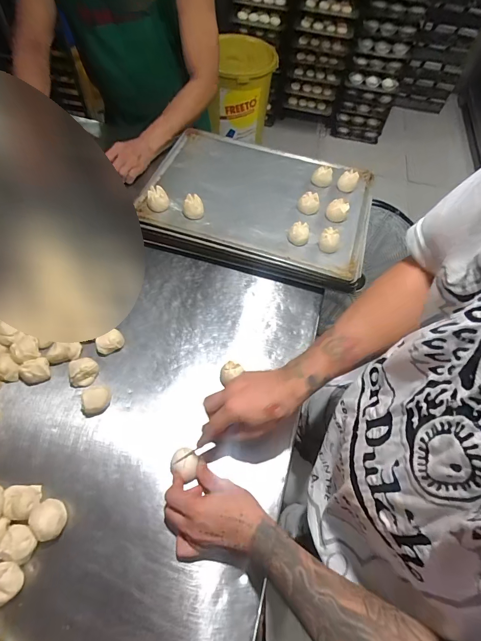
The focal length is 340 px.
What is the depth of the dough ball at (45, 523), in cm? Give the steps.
Endpoints: (47, 498), (47, 541)
True size ≈ 5.7 cm
Size in pixels = 541 − 498 = 43 px
Depth = focal length × true size ÷ size in pixels = 340 × 5.7 ÷ 43 = 45.1 cm
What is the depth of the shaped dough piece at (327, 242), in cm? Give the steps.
Endpoints: (329, 226), (329, 254)
True size ≈ 5.3 cm
Size in pixels = 254 − 226 = 28 px
Depth = focal length × true size ÷ size in pixels = 340 × 5.3 ÷ 28 = 64.4 cm
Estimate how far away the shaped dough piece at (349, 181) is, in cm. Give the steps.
Endpoints: (348, 170), (348, 193)
True size ≈ 5.0 cm
Size in pixels = 193 − 170 = 23 px
Depth = focal length × true size ÷ size in pixels = 340 × 5.0 ÷ 23 = 73.9 cm
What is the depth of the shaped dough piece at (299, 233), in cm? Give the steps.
Endpoints: (299, 221), (299, 246)
True size ≈ 4.9 cm
Size in pixels = 246 − 221 = 25 px
Depth = focal length × true size ÷ size in pixels = 340 × 4.9 ÷ 25 = 66.6 cm
